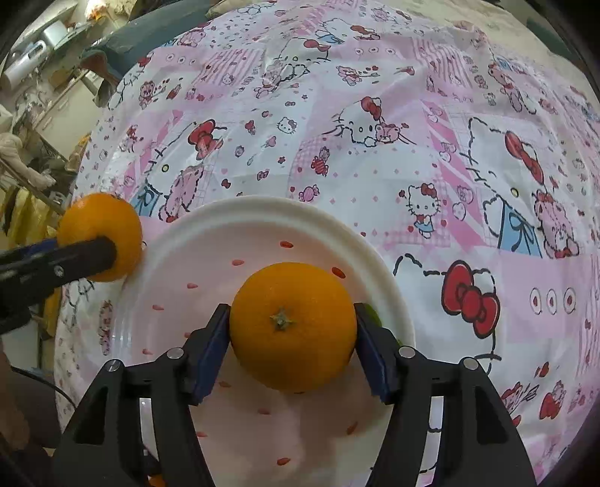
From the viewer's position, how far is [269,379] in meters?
0.089

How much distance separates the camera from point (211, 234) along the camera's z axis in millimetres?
153

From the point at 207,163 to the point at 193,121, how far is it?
0.330 feet

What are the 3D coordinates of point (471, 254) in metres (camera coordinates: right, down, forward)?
(0.110, 0.003, 0.110)

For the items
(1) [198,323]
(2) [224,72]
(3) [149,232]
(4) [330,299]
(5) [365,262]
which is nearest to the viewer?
(4) [330,299]

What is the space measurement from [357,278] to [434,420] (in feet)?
0.318

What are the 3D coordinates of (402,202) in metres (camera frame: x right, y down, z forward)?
(0.073, -0.031, 0.138)

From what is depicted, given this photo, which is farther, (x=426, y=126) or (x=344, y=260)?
(x=426, y=126)

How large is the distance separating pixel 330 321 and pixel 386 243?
2.79 inches

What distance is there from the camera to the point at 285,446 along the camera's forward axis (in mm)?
101

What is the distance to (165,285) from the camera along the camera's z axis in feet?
0.504

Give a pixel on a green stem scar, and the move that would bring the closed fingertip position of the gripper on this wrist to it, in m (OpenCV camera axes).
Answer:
[280,320], offset (-0.005, -0.010, -0.044)

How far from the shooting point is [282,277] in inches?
3.85

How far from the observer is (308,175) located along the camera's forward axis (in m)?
0.161

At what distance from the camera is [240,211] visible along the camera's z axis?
148 mm

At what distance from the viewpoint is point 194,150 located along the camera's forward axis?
0.667ft

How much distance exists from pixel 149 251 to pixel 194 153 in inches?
4.30

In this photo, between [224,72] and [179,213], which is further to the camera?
[224,72]
